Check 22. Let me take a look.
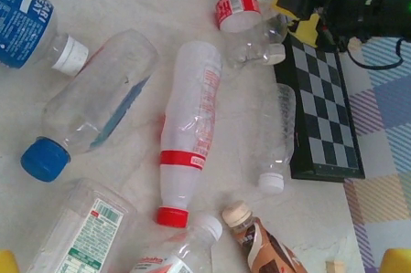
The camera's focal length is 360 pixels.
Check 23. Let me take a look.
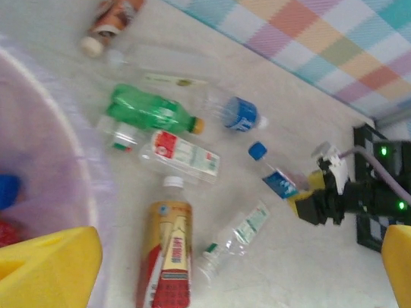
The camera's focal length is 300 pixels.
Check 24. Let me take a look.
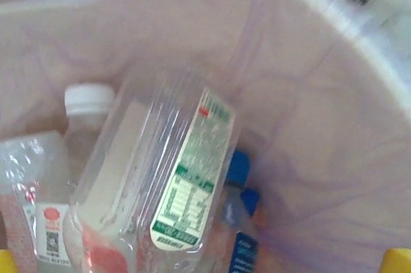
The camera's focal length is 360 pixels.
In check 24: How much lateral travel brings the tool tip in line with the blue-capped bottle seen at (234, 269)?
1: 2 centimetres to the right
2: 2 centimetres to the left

1

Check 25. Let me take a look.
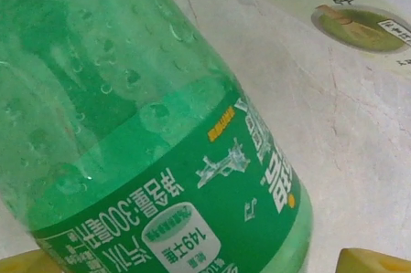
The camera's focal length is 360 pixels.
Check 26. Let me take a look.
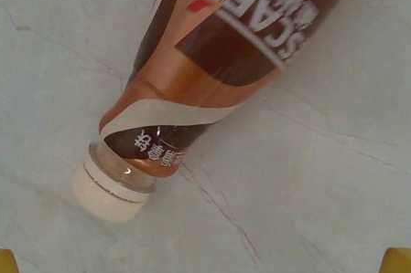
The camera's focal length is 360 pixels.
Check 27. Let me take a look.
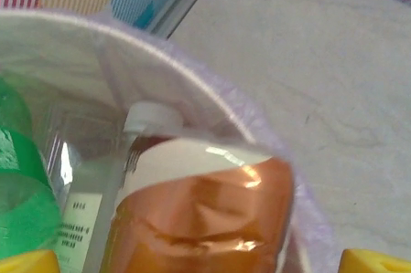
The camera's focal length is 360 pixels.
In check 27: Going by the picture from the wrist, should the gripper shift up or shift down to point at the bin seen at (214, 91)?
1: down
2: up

2

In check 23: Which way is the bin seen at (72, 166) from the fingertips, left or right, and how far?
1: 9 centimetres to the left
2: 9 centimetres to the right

1

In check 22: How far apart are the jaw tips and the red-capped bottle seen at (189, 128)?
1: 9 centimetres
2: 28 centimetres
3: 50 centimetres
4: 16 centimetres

2

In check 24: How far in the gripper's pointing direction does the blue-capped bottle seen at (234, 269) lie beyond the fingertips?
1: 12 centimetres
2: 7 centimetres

2

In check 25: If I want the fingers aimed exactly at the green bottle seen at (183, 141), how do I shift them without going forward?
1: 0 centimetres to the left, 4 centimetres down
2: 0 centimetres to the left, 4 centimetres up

2

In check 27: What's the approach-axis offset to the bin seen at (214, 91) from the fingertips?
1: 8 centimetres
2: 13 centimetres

1

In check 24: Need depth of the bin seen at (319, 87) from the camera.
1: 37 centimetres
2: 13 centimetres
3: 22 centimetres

2

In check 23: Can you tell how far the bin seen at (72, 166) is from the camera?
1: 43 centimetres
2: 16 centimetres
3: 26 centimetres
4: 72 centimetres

2

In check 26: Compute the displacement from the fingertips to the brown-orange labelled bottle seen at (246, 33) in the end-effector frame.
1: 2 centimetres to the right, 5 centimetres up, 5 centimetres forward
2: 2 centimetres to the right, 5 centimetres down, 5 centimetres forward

1

